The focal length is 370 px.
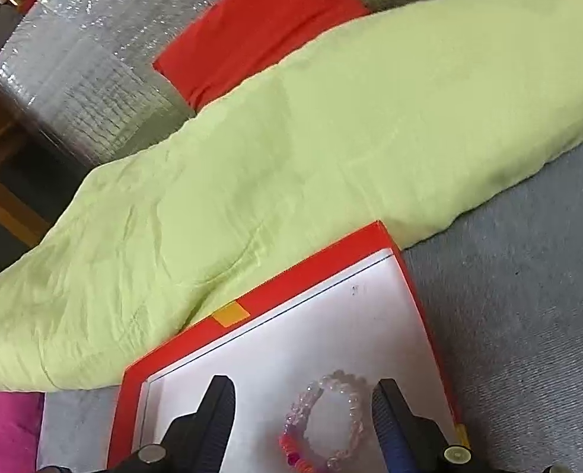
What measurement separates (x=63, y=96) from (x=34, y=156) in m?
0.196

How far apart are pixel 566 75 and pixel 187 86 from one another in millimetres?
707

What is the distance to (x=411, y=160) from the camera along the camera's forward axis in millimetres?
208

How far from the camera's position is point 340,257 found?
0.742ft

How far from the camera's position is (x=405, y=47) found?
229 mm

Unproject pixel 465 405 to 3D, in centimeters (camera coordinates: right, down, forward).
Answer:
(8.2, 7.6, 14.3)

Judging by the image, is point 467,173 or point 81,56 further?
point 81,56

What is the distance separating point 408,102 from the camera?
21.4 cm

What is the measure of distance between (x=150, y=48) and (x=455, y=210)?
0.760m

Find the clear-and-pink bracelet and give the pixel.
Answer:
[325,426]

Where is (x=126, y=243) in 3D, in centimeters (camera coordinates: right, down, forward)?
(-16.6, 0.3, 34.0)

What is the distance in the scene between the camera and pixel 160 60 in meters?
0.693

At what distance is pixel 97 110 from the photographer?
785 millimetres

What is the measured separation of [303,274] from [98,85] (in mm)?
799

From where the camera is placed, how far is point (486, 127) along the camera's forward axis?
18.5cm

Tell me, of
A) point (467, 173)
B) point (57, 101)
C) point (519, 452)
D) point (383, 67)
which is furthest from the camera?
point (57, 101)

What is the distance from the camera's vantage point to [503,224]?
0.641 ft
